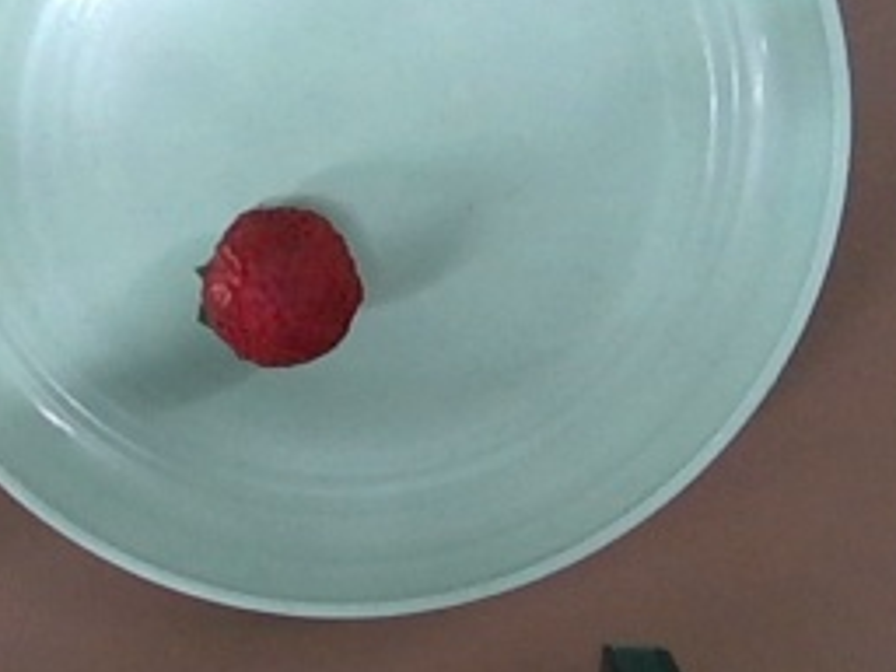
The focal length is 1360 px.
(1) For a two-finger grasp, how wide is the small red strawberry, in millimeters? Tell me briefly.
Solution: Maybe 31 mm.
